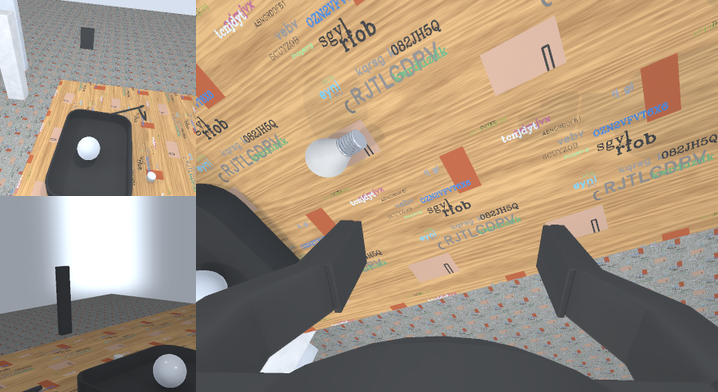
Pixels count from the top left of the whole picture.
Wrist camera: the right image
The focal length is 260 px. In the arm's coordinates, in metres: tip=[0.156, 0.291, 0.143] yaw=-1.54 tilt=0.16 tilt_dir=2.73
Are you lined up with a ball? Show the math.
Ball: at (208, 283)
Spot straight below the gripper: (467, 137)
Gap right in the picture: about -0.299 m
Gap up in the picture: about -0.183 m
Picture right, in the arm's axes = (cos(yaw), sin(yaw)) = (cos(-1.54), sin(-1.54)) = (0.031, -1.000)
Picture up, in the arm's axes = (-sin(yaw), cos(yaw)) = (1.000, 0.031)
Move = gap right * picture right + gap up * picture up = -0.299 * (0.031, -1.000) + (-0.183) * (1.000, 0.031) = (-0.192, 0.293) m
New position = tip + move = (0.156, 0.291) + (-0.192, 0.293) = (-0.036, 0.584) m
Length of the move = sqrt((-0.192)^2 + 0.293^2) = 0.350 m
Lined up (within 0.02 m)? 0.350 >= 0.02, so no
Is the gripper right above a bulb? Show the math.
Bulb: at (333, 154)
Spot straight below the gripper: (467, 137)
Gap right in the picture: about -0.106 m
Gap up in the picture: about -0.009 m
Picture right, in the arm's axes = (cos(yaw), sin(yaw)) = (cos(-1.54), sin(-1.54)) = (0.031, -1.000)
Picture up, in the arm's axes = (-sin(yaw), cos(yaw)) = (1.000, 0.031)
Move = gap right * picture right + gap up * picture up = -0.106 * (0.031, -1.000) + (-0.009) * (1.000, 0.031) = (-0.012, 0.106) m
New position = tip + move = (0.156, 0.291) + (-0.012, 0.106) = (0.144, 0.397) m
Length of the move = sqrt((-0.012)^2 + 0.106^2) = 0.107 m
Lined up (within 0.02 m)? 0.107 >= 0.02, so no
